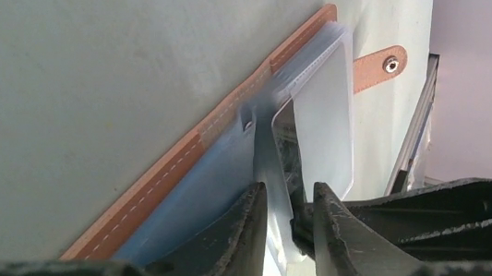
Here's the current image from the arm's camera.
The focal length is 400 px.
> Along the horizontal axis, is the end effector left of the open card holder located at [175, 163]?
Nope.
> Taking the credit card located at [321, 117] as the fixed target, in which direction, right or left, must the open card holder located at [175, 163] travel within the frame?
right
> In image coordinates, must the credit card located at [321, 117] move up or down to reach the open card holder located at [175, 163]?
down
> The credit card located at [321, 117] stays put while the open card holder located at [175, 163] is moved to it. Is that move closer to the camera or farther from the camera?
farther
